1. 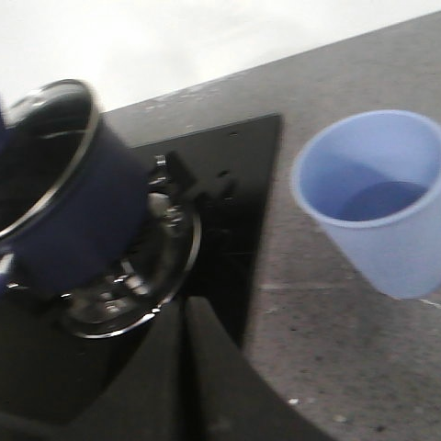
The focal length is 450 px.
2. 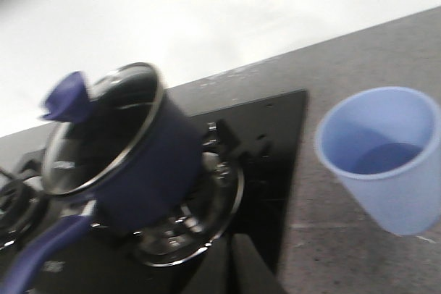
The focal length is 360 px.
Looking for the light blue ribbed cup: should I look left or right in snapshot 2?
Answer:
Right.
